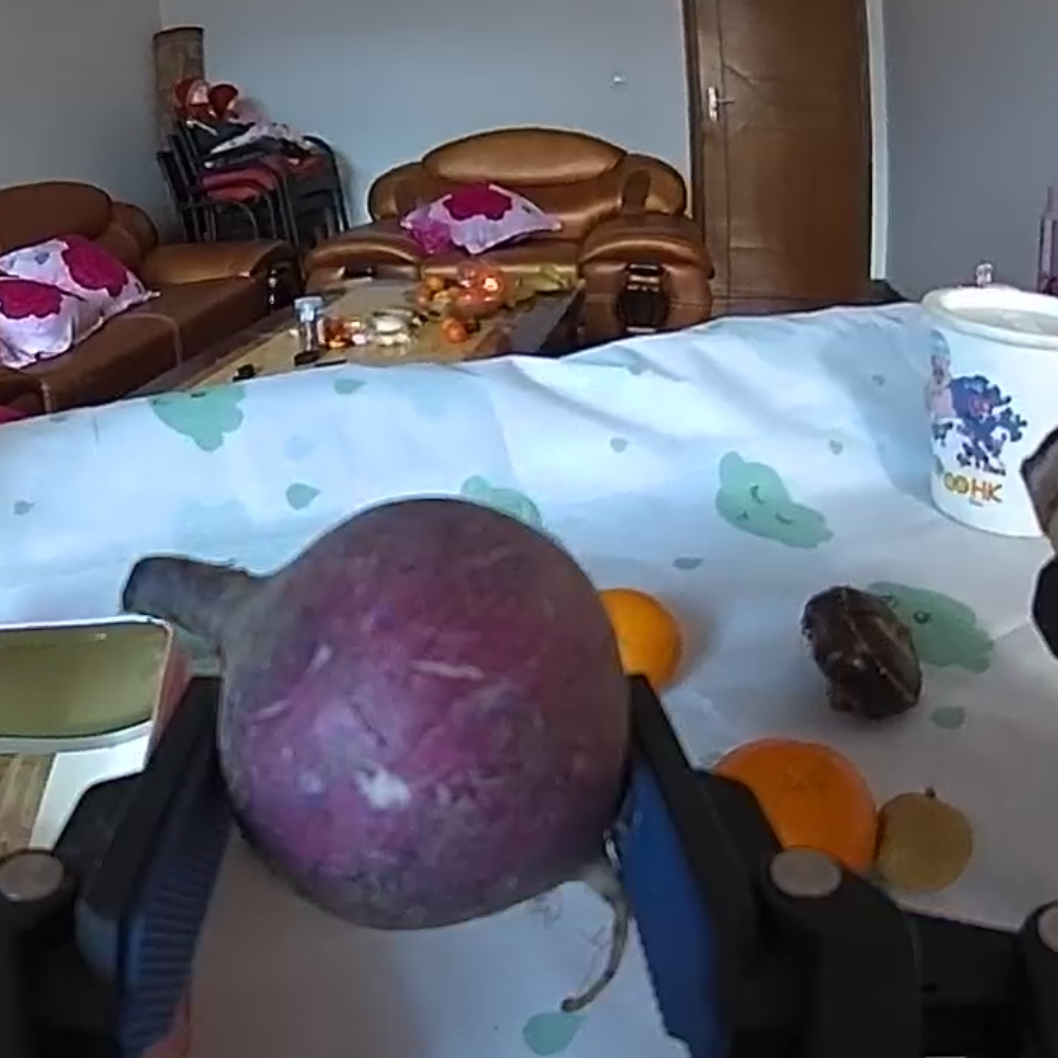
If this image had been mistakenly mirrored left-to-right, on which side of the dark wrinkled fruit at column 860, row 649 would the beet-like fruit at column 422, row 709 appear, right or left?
Right
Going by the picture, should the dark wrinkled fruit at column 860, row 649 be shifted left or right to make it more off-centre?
Right
